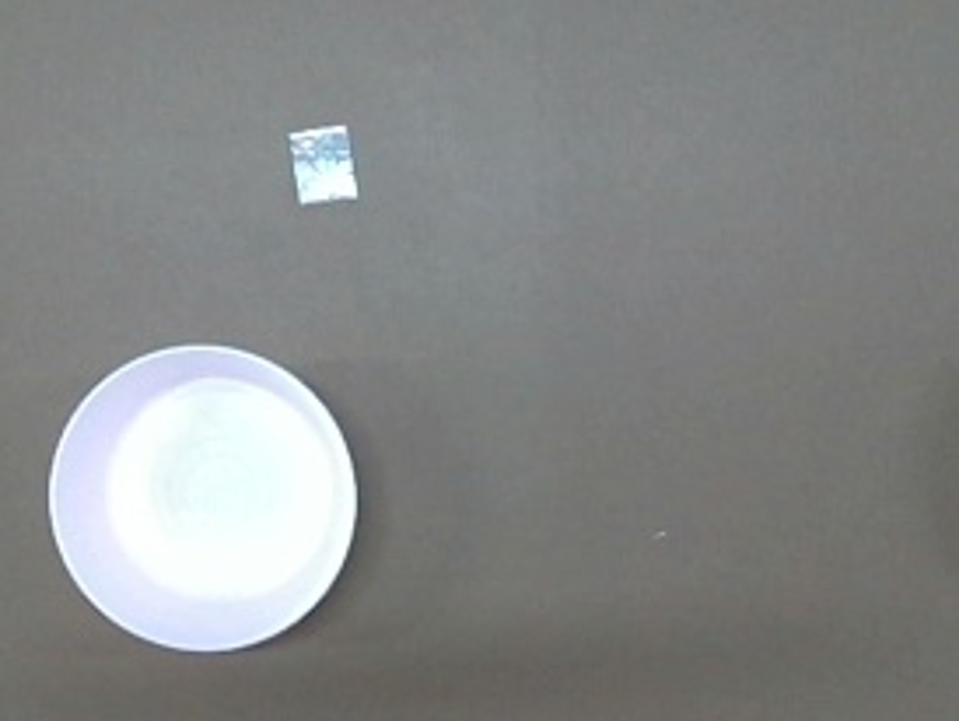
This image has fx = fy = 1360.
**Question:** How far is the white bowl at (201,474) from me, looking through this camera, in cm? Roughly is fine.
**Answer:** 57

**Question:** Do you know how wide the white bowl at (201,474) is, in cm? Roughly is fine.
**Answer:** 12

